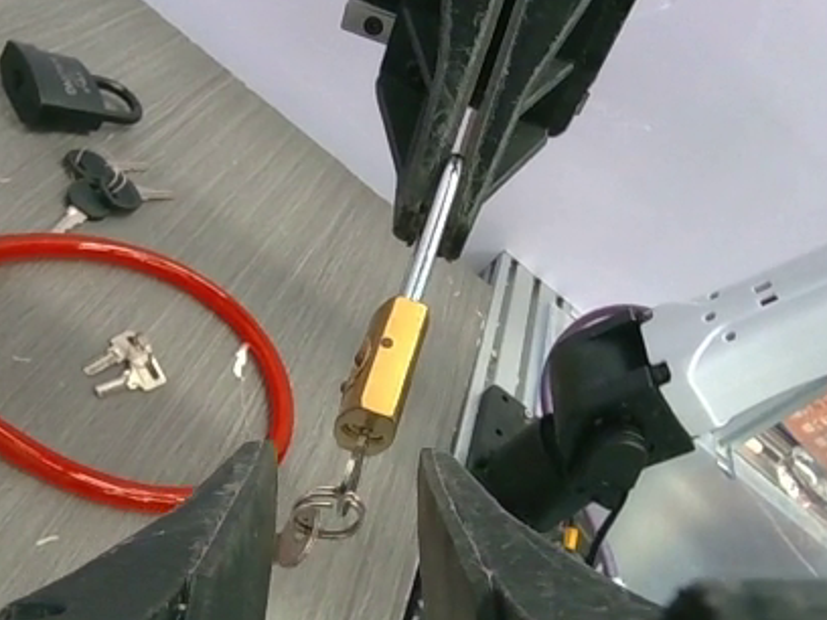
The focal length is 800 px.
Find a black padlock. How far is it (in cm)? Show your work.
Location: (55, 94)
Edge pixels: (0, 78), (140, 118)
Apparent size = sqrt((140 - 0)^2 + (118 - 78)^2) = 146 px
True size: about 8.8 cm
Depth = focal length * true size / apparent size = 800 * 8.8 / 146 = 48.2 cm
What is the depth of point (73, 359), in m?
0.40
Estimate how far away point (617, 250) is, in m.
0.75
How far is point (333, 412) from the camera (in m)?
0.50
